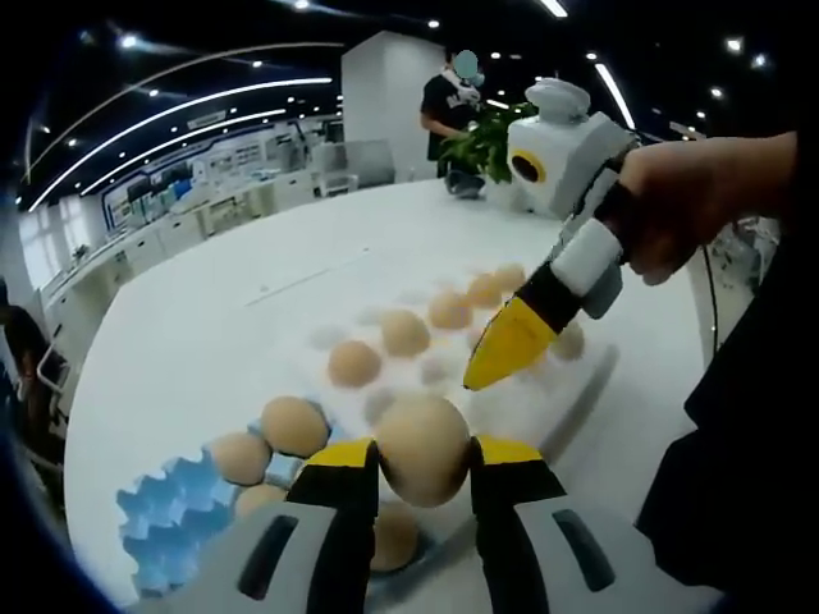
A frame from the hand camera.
If the brown egg seen at x=353, y=367 and the potted plant seen at x=481, y=150 were towed in a line straight toward the camera, would the brown egg seen at x=353, y=367 be in front?
yes

If the potted plant seen at x=481, y=150 were put where the brown egg seen at x=353, y=367 is and the brown egg seen at x=353, y=367 where the potted plant seen at x=481, y=150 is, would the brown egg seen at x=353, y=367 be moving away from the camera?
yes

Suppose the brown egg seen at x=353, y=367 stays put and the potted plant seen at x=481, y=150 gets nudged away from it. Seen from the camera, does the potted plant seen at x=481, y=150 slide right or left?
right

Suppose the brown egg seen at x=353, y=367 and the potted plant seen at x=481, y=150 swapped spots. In the image, which side of the brown egg seen at x=353, y=367 would the potted plant seen at x=481, y=150 then be on: left or right?
left

